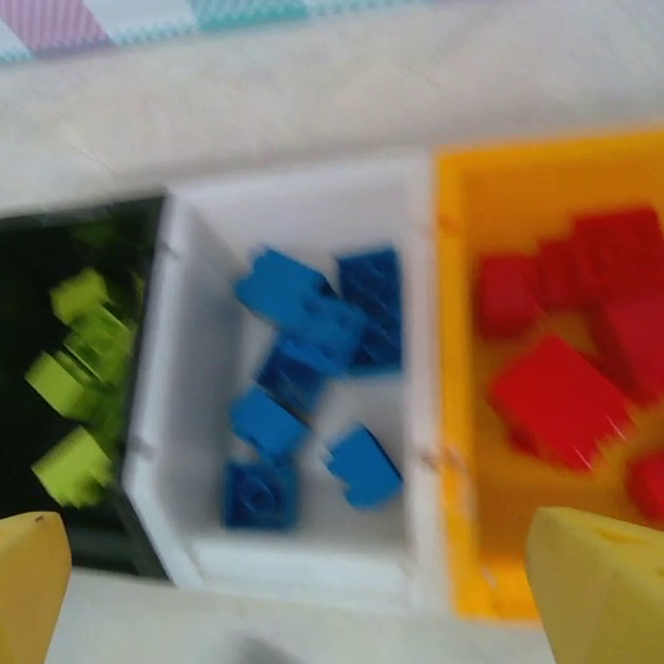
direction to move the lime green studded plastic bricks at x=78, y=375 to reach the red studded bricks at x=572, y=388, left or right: right
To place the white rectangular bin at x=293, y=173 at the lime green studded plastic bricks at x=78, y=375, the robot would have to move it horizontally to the left in the image.
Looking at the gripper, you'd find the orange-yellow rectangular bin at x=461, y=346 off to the right in this shot.
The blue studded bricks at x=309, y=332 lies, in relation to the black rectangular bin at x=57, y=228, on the right side of it in the image.
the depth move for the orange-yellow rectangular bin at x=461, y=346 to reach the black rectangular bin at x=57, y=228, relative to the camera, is farther
